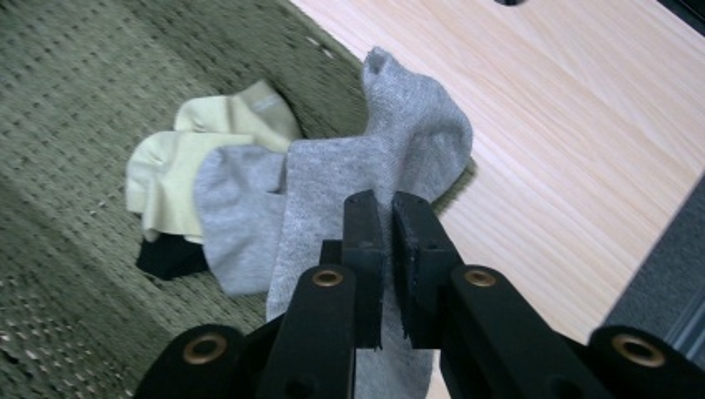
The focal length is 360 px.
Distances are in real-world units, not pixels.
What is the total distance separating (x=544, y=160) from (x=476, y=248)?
0.10m

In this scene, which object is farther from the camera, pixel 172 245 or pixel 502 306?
pixel 172 245

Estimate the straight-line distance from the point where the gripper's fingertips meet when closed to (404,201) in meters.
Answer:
0.01

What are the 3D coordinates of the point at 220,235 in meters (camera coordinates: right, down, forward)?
(-0.088, 0.024, 0.243)

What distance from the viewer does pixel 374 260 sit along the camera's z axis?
78mm

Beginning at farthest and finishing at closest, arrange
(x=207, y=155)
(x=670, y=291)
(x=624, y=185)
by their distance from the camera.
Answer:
(x=670, y=291), (x=624, y=185), (x=207, y=155)

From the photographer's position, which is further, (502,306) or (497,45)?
(497,45)

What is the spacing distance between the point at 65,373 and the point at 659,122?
51.6cm

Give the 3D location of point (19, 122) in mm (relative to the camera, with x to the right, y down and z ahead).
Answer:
(-272, -63, 293)

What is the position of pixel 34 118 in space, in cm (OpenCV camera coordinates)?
(-26.1, -6.6, 29.5)

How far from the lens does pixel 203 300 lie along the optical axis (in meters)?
0.28

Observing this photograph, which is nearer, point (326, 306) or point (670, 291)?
point (326, 306)

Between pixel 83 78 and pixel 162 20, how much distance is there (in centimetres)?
8.2

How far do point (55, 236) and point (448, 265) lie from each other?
1.071ft

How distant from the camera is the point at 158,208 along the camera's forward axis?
9.97 inches

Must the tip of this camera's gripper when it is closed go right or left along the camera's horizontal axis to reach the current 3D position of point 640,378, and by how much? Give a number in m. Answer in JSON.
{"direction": "right", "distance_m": 0.032}

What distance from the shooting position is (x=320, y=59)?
0.22 m

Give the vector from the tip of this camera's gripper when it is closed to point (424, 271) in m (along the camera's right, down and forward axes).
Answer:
(0.007, 0.009, -0.034)

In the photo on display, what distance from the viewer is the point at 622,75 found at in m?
0.34

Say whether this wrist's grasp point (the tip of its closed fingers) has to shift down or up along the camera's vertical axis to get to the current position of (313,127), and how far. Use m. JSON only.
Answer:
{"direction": "up", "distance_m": 0.067}

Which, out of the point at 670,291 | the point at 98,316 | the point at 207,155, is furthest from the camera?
the point at 670,291

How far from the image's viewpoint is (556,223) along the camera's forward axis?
0.31m

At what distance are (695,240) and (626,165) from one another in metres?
1.01

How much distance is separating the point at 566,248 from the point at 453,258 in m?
0.29

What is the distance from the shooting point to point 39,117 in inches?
11.61

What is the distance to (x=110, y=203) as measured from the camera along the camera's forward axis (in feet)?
0.95

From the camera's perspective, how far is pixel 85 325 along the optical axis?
0.905 ft
